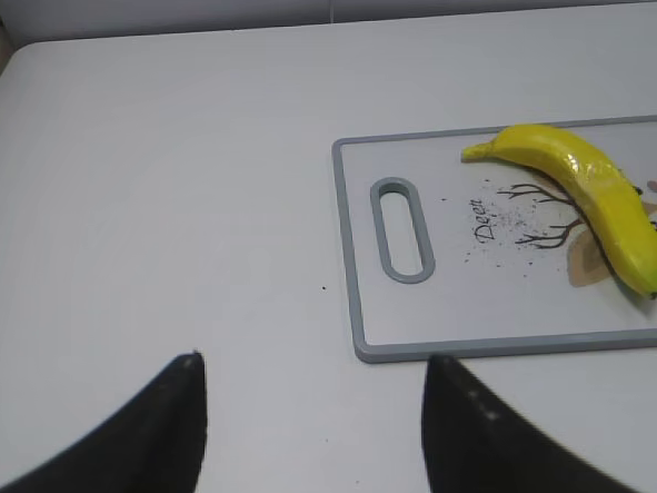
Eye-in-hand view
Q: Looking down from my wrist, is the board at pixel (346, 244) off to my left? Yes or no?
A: no
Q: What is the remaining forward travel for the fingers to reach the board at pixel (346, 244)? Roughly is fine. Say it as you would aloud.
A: thirty-one centimetres
